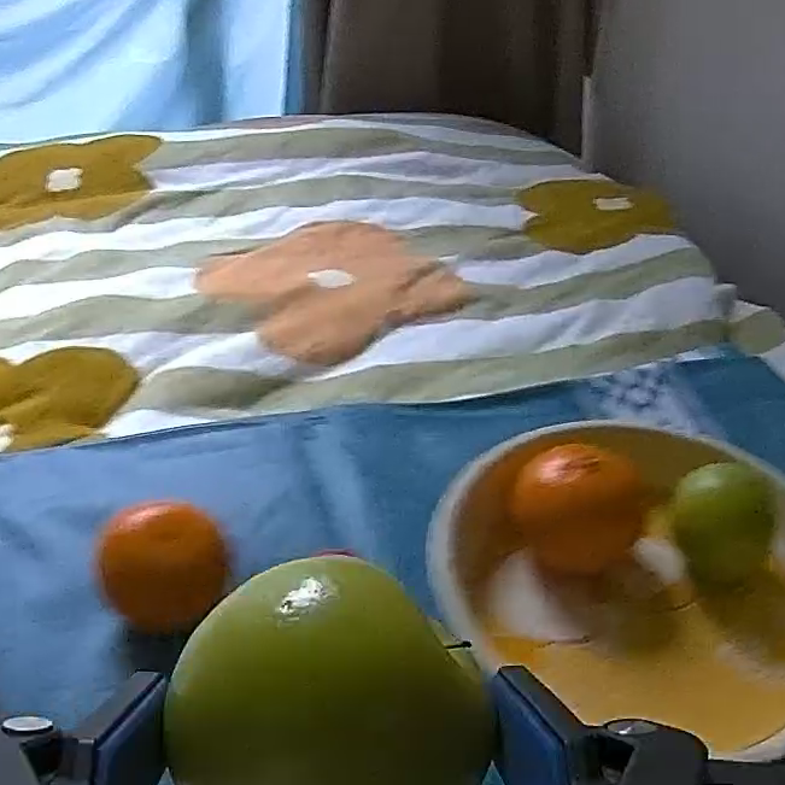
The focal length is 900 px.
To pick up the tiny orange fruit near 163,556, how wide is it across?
5.4 centimetres
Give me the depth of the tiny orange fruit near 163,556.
35.2 centimetres
